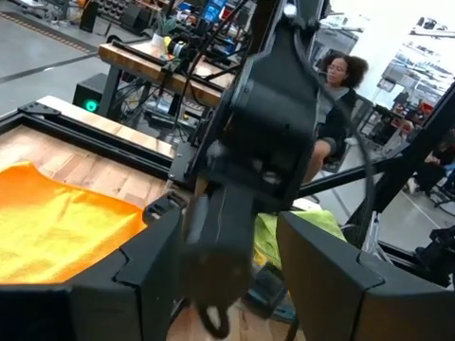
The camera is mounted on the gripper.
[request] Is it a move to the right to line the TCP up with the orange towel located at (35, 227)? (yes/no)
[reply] No
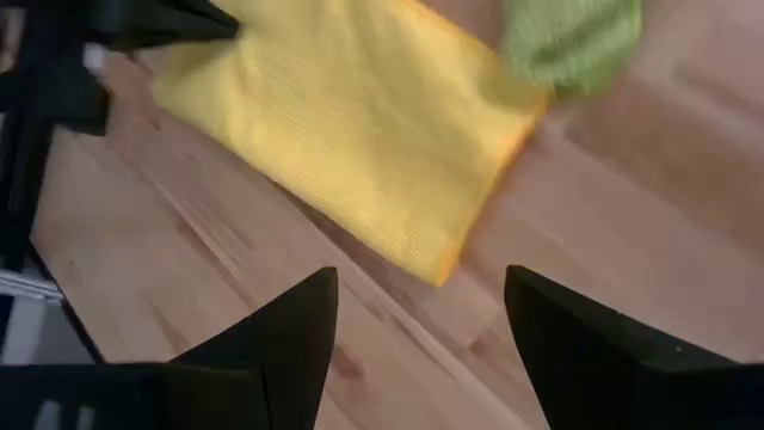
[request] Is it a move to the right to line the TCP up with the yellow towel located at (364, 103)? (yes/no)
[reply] No
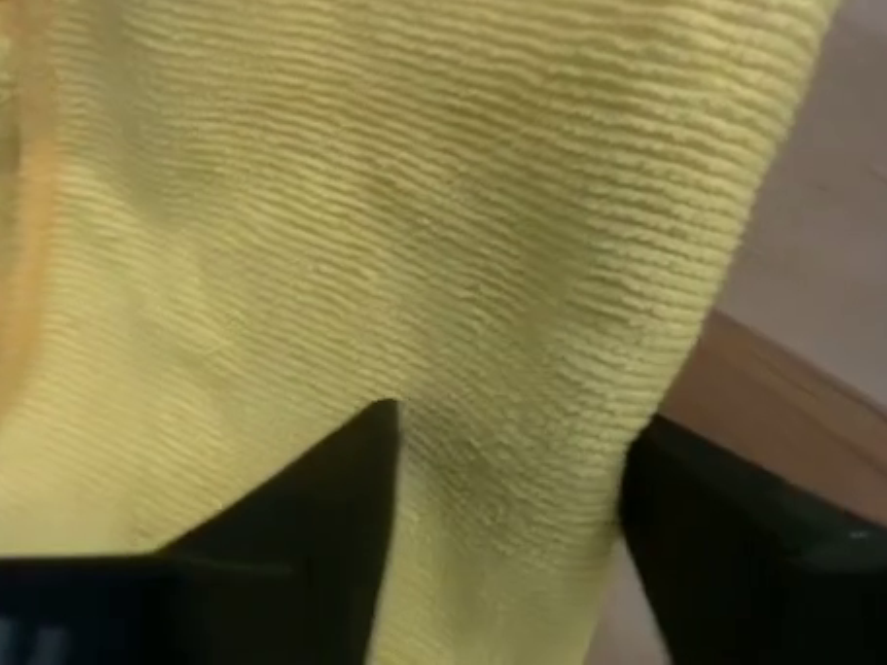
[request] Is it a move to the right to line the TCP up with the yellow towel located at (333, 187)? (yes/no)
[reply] No
